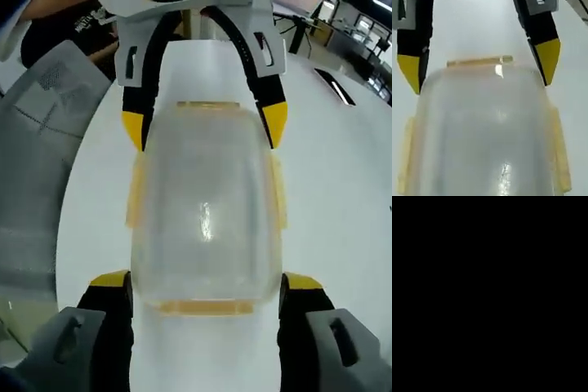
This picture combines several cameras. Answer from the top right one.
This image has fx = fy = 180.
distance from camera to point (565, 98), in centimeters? 22.1 centimeters
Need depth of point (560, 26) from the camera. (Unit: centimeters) 32.2 centimeters
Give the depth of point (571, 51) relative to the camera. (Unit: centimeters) 27.7 centimeters
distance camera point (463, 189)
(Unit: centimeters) 14.3 centimeters
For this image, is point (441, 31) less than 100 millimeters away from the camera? no
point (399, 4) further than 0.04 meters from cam yes
